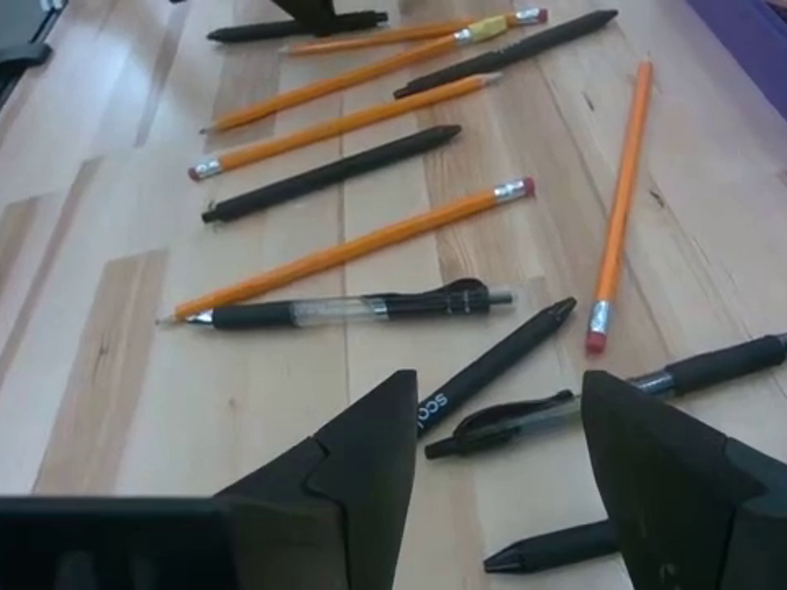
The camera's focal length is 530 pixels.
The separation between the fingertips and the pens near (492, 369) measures 88 mm.
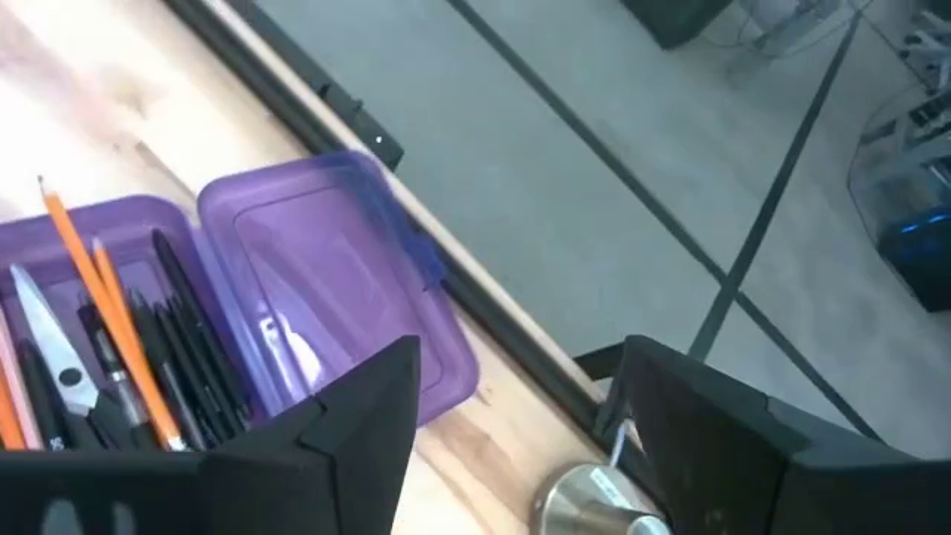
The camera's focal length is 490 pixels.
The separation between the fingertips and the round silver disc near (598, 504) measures 322 mm.
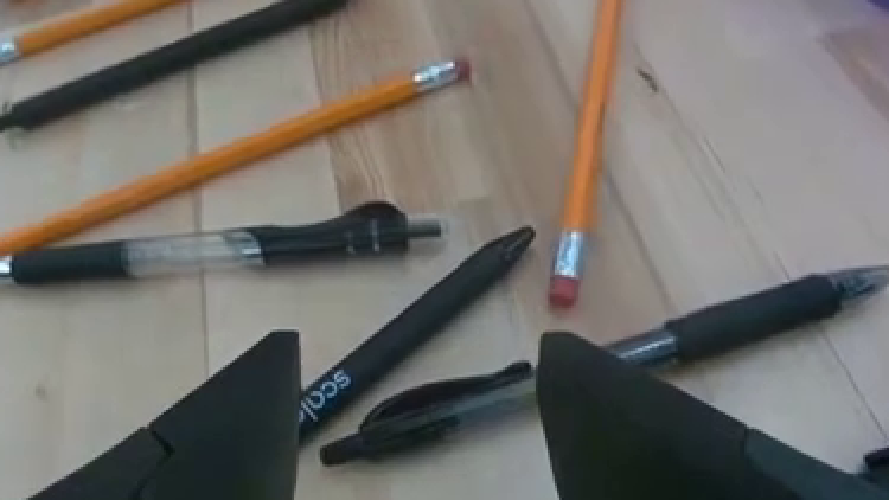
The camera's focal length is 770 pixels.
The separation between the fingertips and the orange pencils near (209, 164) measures 154 mm.
